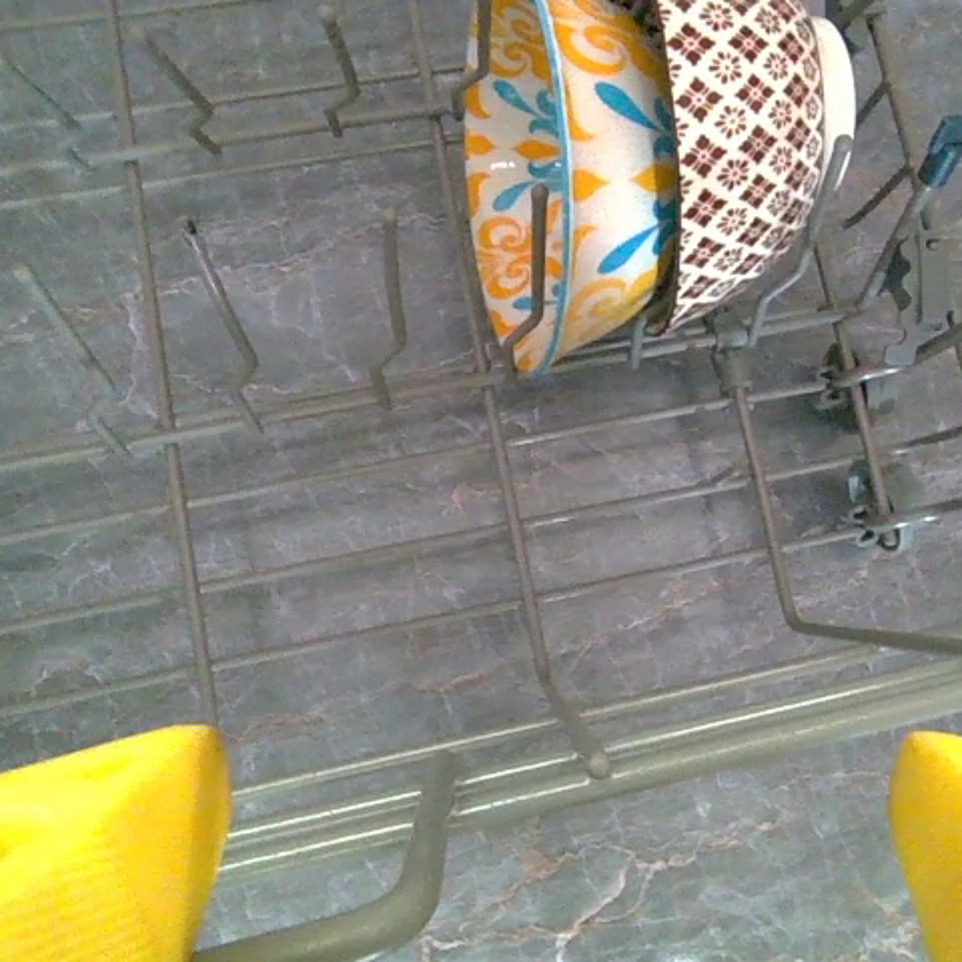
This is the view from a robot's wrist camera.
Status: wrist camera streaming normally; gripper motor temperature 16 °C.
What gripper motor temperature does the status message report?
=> 16 °C
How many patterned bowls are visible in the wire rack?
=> There are two patterned bowls visible in the rack.
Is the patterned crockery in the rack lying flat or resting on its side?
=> The crockery is resting on its side.
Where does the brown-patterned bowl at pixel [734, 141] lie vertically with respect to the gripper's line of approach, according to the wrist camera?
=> up 2.5 in
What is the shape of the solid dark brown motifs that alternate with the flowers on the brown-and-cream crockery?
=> Diamond-shaped
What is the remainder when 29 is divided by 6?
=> The remainder is 5.
